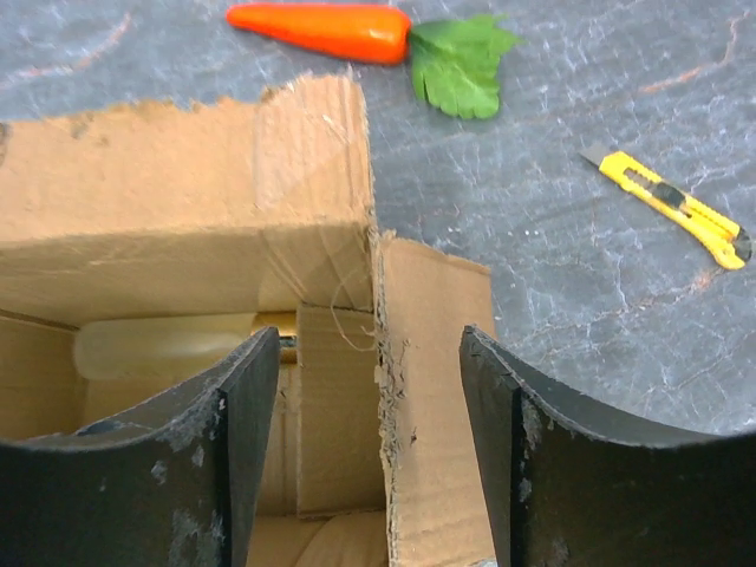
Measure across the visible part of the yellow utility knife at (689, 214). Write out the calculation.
Actual size ≈ 13.8 cm
Endpoints: (601, 145), (748, 260)
Size in pixels = √((748 − 601)² + (260 − 145)²) = 187 px
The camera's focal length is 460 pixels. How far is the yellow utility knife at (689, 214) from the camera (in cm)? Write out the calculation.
Distance from the camera = focal length × actual size / size in pixels = 460 × 13.8 / 187 = 33.9 cm
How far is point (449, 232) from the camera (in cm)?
37.2
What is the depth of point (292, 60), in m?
0.42
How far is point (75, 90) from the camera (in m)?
0.43
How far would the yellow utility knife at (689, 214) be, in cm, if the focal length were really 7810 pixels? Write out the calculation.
Distance from the camera = focal length × actual size / size in pixels = 7810 × 13.8 / 187 = 576.4 cm
